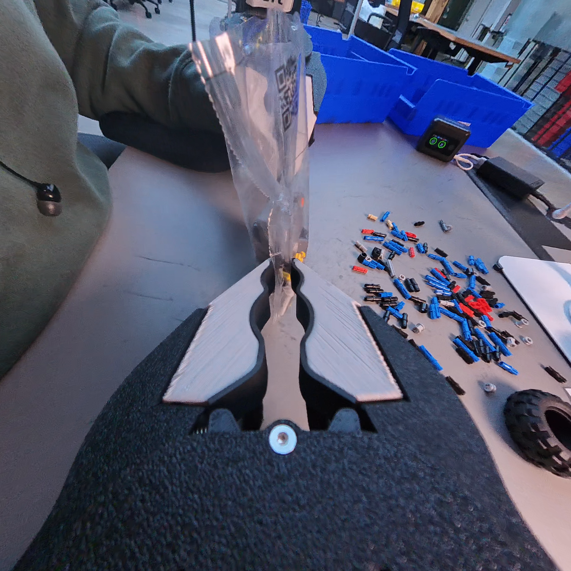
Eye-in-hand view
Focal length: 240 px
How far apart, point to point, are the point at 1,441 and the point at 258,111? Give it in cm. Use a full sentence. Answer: The vector from the point at 1,441 to the point at 258,111 has a length of 20.7 cm.
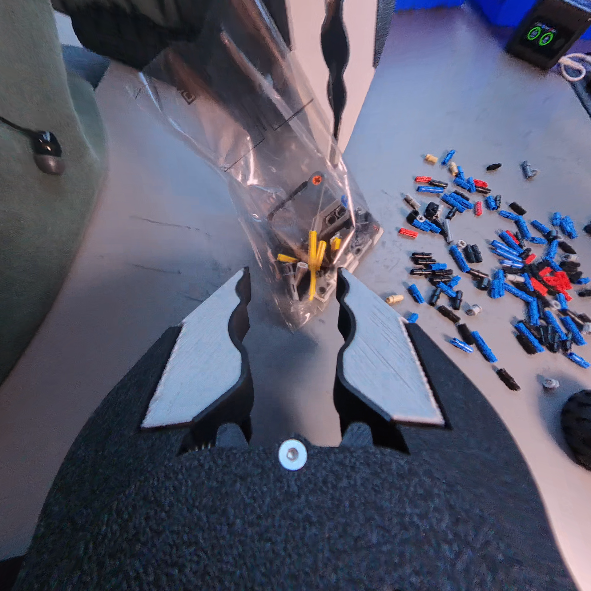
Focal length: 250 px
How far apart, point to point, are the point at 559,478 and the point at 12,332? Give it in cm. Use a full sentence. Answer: The vector from the point at 559,478 to the point at 12,332 has a length of 33.6 cm.
